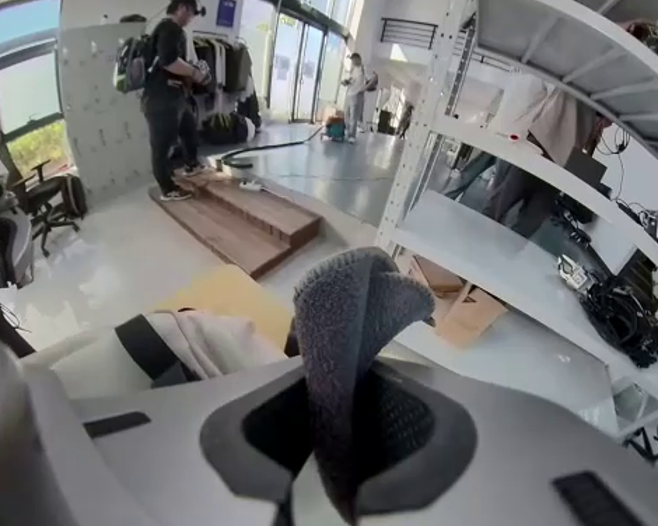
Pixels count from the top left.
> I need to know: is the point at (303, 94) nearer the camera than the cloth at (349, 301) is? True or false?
False.
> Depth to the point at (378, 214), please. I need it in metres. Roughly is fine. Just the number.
1.55
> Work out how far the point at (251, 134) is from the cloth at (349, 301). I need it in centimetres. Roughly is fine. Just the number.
360
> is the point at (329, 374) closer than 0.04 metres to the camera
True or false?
False.
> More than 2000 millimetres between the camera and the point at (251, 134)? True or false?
True.
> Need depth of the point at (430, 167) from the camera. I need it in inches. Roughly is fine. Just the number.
39
